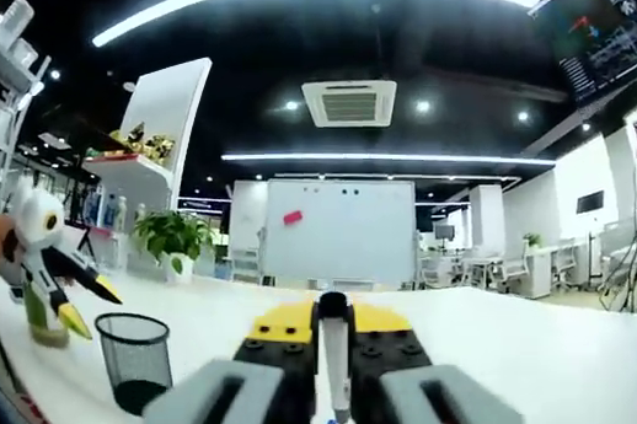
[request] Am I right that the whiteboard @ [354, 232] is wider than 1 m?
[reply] No.
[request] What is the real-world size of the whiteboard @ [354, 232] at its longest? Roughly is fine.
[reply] ~0.9 m.
